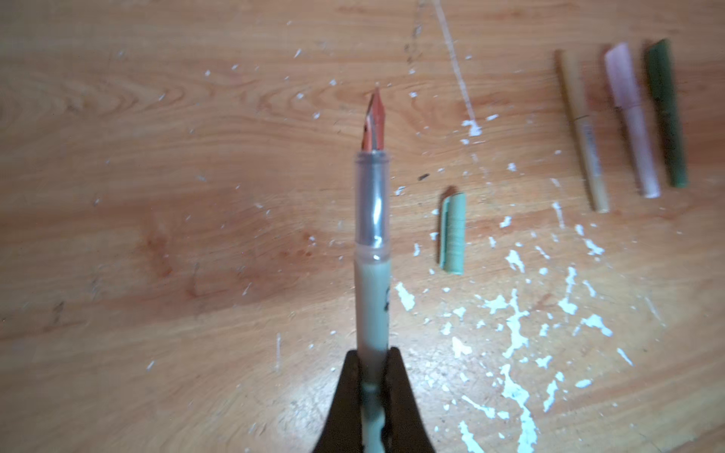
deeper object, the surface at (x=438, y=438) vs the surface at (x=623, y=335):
The surface at (x=623, y=335)
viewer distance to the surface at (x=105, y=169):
16.1 centimetres
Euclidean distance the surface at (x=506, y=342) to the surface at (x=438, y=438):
8.3 centimetres
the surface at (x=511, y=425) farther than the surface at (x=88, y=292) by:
4.0 centimetres
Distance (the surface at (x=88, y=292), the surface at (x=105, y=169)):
7.1 centimetres
